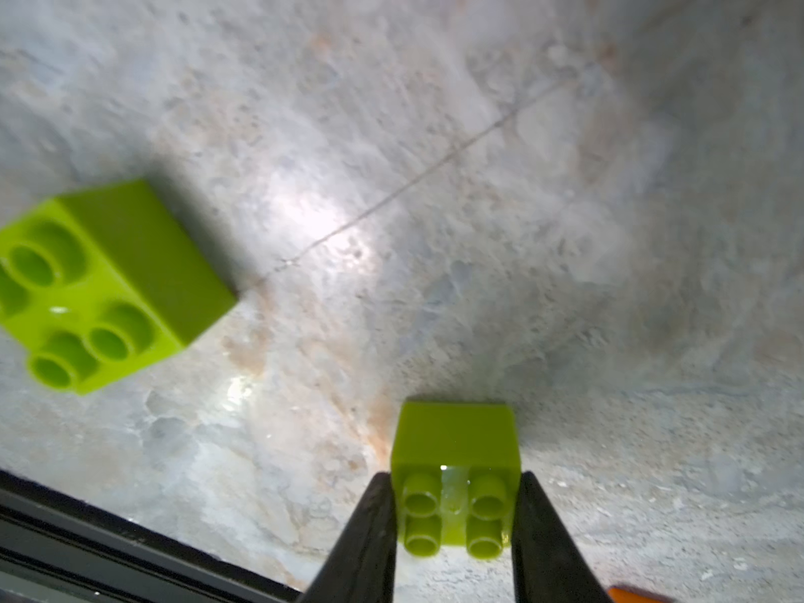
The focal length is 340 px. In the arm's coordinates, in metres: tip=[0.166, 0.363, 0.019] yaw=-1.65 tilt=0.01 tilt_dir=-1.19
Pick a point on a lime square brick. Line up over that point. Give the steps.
Lime square brick: pixel (456, 437)
Spot straight below the gripper: (451, 491)
Offset right in the picture ≈ 0.001 m
Offset up in the picture ≈ 0.019 m
Picture right, in the arm's axes = (cos(yaw), sin(yaw)) = (cos(-1.65), sin(-1.65)) = (-0.079, -0.997)
Picture up, in the arm's axes = (-sin(yaw), cos(yaw)) = (0.997, -0.079)
Move = offset right × picture right + offset up × picture up = 0.001 × (-0.079, -0.997) + 0.019 × (0.997, -0.079) = (0.019, -0.002) m
Goal = tip + move = (0.166, 0.363) + (0.019, -0.002) = (0.185, 0.361) m
Distance to move = √(0.019² + (-0.002)²) = 0.019 m
Lined up to begin with (within 0.02 m)? 0.019 < 0.02, so yes
